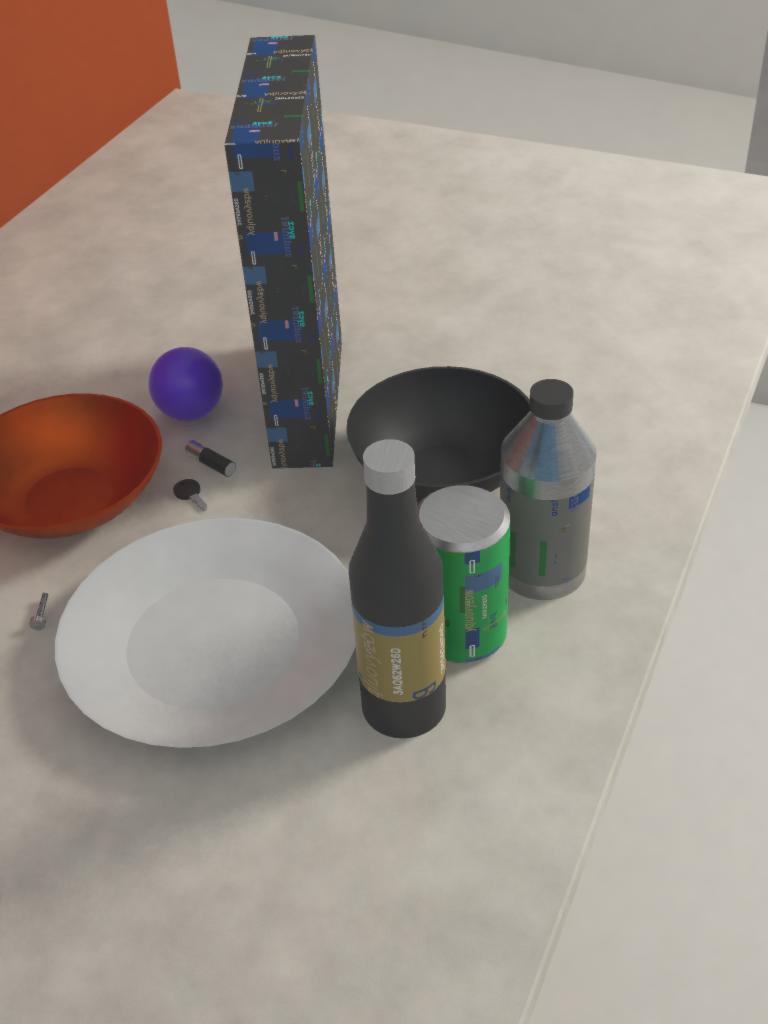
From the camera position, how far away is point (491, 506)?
0.840 m

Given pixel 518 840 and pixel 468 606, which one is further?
pixel 468 606

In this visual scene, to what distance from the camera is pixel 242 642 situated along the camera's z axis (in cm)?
91.8

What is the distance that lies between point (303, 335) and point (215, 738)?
1.080ft

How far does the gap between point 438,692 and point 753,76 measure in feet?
9.966

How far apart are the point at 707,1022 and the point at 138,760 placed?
1.010 metres

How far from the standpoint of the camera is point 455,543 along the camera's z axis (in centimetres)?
81.6

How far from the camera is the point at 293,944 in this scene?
0.743m

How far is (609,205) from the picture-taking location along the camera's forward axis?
137.3 cm

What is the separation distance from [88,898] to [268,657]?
0.215 metres

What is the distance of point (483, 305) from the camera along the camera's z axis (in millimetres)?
1239

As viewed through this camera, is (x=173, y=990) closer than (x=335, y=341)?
Yes

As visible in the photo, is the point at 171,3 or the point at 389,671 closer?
the point at 389,671

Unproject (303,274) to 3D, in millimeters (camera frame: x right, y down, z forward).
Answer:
(-61, -181, 935)

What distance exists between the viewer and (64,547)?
1009mm

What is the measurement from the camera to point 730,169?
3.133 meters

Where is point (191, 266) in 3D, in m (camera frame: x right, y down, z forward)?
(-0.207, -0.264, 1.322)
